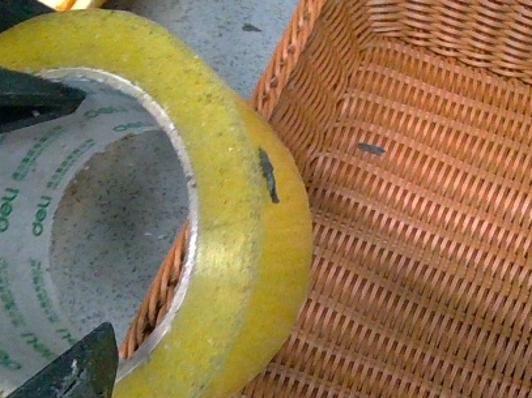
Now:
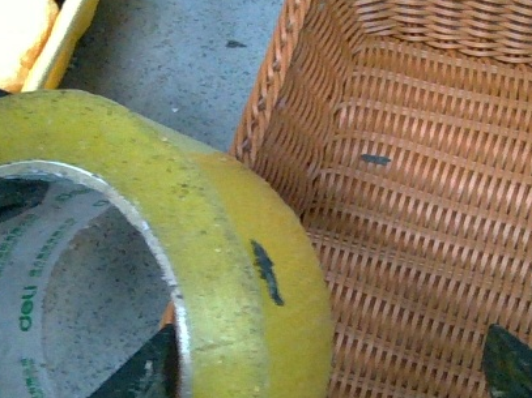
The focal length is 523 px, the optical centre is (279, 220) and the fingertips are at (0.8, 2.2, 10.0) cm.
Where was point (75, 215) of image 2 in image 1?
[95, 137]
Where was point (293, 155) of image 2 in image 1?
[296, 135]
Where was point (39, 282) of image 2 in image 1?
[54, 194]
